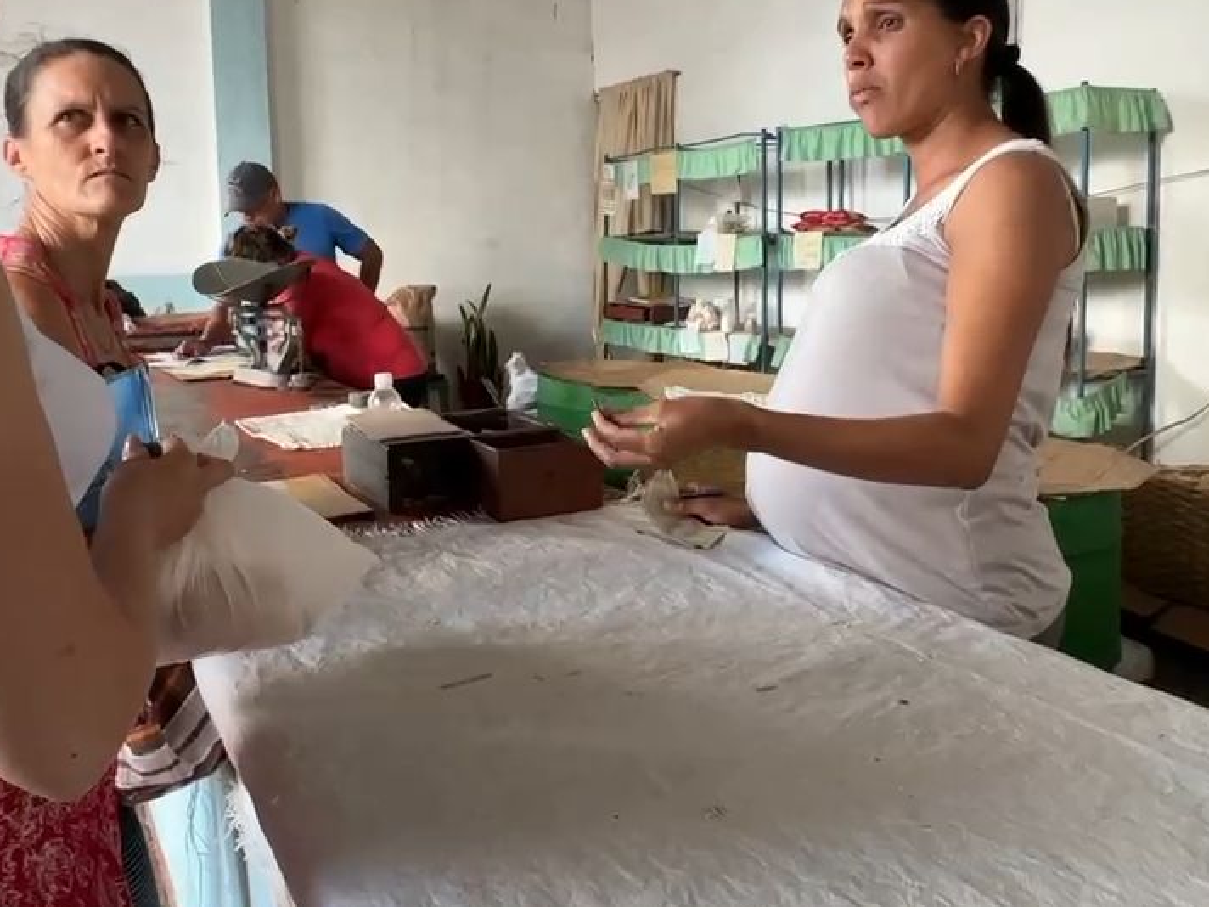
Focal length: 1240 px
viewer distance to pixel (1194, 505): 3.18 meters
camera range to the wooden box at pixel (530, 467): 1.86 meters
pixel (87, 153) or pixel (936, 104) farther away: Pixel (87, 153)
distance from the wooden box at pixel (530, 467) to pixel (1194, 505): 2.12 meters
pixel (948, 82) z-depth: 1.78 meters
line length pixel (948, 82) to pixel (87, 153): 1.38 meters
